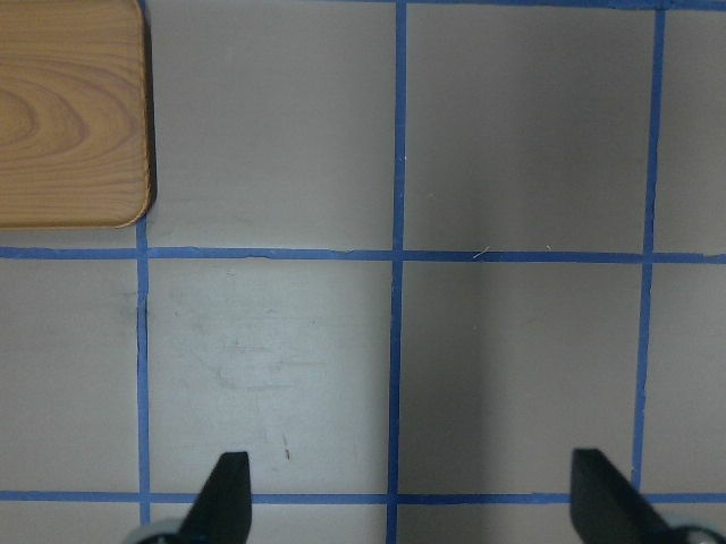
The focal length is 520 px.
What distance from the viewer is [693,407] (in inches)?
20.36

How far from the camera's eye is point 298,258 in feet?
1.64

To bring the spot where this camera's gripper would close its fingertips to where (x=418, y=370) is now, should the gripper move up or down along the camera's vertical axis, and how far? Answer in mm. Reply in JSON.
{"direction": "down", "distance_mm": 38}

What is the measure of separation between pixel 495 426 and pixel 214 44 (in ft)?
1.48

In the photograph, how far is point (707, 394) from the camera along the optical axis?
1.695 ft

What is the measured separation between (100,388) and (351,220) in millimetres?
290

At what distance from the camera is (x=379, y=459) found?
1.684 feet

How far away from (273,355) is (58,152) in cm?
27.5

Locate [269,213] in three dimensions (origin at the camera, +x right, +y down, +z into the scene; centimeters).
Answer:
(-9.3, -5.4, 49.7)

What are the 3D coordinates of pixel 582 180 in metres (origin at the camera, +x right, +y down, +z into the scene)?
(0.205, -0.086, 0.501)

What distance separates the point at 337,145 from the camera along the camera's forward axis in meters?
0.49

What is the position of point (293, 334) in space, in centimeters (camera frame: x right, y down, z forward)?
(-7.2, 6.2, 50.4)

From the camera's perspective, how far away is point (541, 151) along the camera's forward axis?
1.634 feet

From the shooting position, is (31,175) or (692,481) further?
(692,481)

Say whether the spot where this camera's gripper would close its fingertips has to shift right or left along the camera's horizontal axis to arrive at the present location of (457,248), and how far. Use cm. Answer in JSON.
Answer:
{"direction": "right", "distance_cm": 7.4}

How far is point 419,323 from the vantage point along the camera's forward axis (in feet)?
1.66

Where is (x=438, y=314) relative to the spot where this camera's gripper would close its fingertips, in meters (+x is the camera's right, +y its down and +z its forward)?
(0.056, -0.016, 0.345)

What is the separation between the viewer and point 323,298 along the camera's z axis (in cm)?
50.3

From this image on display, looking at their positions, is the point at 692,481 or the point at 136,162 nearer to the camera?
the point at 136,162

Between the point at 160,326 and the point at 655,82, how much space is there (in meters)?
0.53

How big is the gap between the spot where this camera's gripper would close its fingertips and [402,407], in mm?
359

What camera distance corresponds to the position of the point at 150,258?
0.50m

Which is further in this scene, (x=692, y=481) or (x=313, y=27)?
(x=692, y=481)

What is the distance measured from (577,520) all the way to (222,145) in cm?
44.0

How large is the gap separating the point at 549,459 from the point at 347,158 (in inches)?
13.95
